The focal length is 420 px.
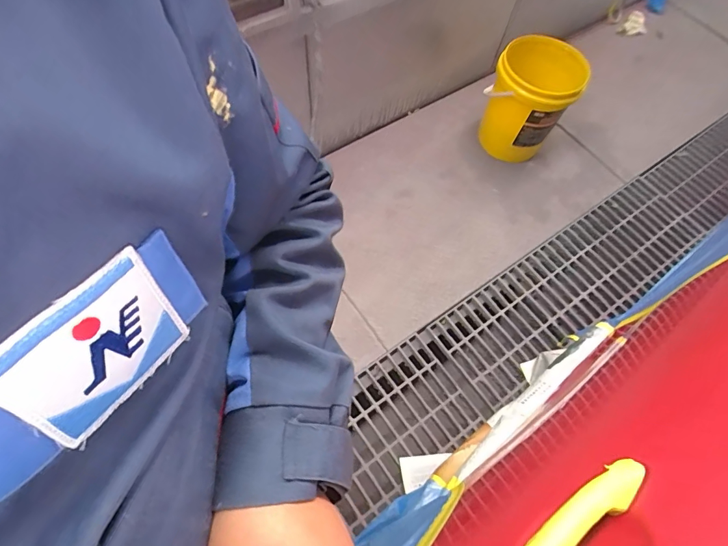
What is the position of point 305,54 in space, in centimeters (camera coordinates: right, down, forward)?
(-16.7, -63.0, 120.1)

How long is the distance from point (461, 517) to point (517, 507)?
0.272ft

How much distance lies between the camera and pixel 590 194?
152.3cm

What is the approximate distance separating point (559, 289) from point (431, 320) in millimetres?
456

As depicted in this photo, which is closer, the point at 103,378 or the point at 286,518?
the point at 103,378

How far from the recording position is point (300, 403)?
240 millimetres

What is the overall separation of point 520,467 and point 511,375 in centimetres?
66.3

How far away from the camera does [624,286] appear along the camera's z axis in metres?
1.41

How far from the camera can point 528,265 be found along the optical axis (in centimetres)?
143.3

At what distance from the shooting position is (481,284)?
1.39 metres

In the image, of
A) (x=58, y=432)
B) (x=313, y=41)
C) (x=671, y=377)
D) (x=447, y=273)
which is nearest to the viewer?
(x=58, y=432)

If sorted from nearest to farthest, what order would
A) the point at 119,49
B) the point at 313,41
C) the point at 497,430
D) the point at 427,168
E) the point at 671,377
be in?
the point at 119,49
the point at 671,377
the point at 497,430
the point at 313,41
the point at 427,168

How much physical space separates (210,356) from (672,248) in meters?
1.69

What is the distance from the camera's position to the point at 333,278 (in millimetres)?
306

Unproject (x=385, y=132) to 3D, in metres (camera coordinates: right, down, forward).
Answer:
(0.084, -0.541, 1.611)

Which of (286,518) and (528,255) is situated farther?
(528,255)

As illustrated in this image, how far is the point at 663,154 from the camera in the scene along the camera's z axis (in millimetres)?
1584

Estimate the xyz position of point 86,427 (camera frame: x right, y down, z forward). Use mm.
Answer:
(-112, 62, 168)

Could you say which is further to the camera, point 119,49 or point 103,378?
point 103,378

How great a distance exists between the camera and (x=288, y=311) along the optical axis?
27.1 cm

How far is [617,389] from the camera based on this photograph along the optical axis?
2.247ft

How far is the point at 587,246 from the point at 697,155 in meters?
0.61

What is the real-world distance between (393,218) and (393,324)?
0.41m
